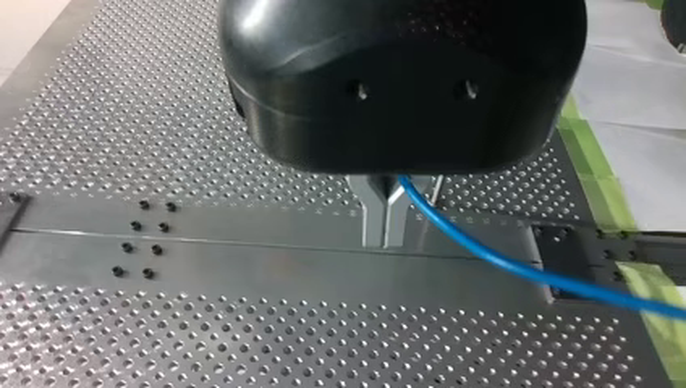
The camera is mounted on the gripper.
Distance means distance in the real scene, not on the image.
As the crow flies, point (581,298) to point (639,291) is 0.066 m.
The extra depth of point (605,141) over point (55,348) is 0.253 m.
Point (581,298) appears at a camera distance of 0.520 m.
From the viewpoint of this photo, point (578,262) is 0.549 m away.
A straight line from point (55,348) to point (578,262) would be 0.534 m long.
